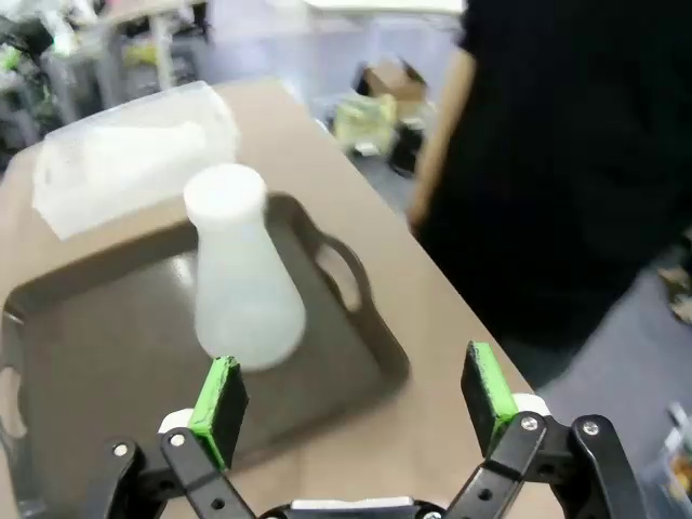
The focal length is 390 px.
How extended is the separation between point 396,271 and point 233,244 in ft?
0.727

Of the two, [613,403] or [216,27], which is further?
[216,27]

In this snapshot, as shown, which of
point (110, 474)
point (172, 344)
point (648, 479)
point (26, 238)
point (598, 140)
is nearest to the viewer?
point (110, 474)

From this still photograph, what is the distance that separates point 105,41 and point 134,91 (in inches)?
41.48

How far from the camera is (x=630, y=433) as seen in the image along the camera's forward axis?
3.496ft

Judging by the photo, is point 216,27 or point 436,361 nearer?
point 436,361

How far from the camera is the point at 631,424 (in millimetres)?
1083

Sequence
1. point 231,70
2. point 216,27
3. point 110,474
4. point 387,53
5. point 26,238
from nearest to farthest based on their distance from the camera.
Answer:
1. point 110,474
2. point 26,238
3. point 231,70
4. point 387,53
5. point 216,27

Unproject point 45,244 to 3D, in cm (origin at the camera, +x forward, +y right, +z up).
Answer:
(42.4, -41.1, 3.5)

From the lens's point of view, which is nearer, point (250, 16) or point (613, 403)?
point (613, 403)

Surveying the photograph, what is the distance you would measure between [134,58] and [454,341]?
3.697 meters

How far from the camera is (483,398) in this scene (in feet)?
0.349

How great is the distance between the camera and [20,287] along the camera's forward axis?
13.61 inches

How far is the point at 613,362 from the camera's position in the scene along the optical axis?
1.245 metres

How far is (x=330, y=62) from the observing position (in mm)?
2985

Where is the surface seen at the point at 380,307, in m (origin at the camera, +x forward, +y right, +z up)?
(0.393, 0.034, -0.037)

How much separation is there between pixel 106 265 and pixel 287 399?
0.261m

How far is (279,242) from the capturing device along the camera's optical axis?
0.437 metres

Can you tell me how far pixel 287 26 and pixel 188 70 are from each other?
192.6cm

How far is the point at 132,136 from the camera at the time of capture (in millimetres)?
475

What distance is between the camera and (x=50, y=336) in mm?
339

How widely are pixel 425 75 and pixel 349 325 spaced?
3152mm

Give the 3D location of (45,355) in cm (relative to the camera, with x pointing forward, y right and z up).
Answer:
(32.5, -32.2, -9.1)
